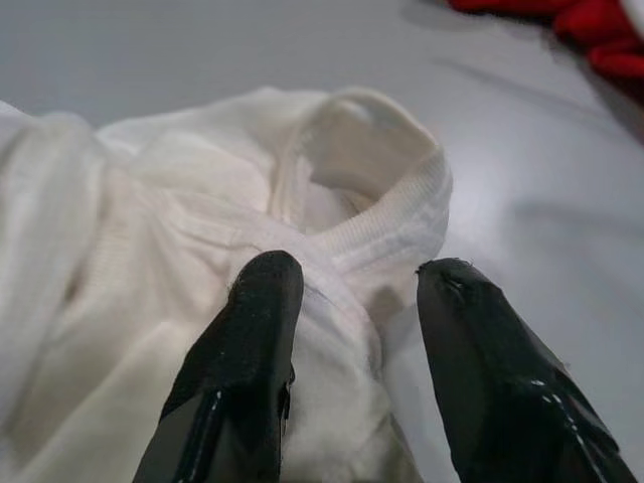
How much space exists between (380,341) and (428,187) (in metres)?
0.049

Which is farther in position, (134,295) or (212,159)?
(212,159)

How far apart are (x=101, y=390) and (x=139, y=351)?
0.48 inches

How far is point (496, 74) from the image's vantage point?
0.745 ft

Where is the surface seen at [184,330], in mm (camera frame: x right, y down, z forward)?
(-37, 23, 106)

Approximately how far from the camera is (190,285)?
11.3 cm

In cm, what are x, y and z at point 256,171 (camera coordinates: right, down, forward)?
(-2.6, -2.6, 15.0)

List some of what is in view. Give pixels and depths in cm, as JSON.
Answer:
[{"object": "white shirt", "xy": [202, 243], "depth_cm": 12.0}]

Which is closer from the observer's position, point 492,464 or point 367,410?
point 492,464

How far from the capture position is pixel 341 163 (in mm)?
145

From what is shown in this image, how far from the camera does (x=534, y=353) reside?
0.064 metres

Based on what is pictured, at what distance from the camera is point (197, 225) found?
0.123 metres

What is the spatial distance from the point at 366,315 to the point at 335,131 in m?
0.064

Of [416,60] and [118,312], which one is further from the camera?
[416,60]

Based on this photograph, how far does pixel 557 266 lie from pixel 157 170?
0.491 ft

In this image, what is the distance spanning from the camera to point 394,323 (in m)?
0.126

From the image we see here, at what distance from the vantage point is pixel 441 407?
0.264 ft

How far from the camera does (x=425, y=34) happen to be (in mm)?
257
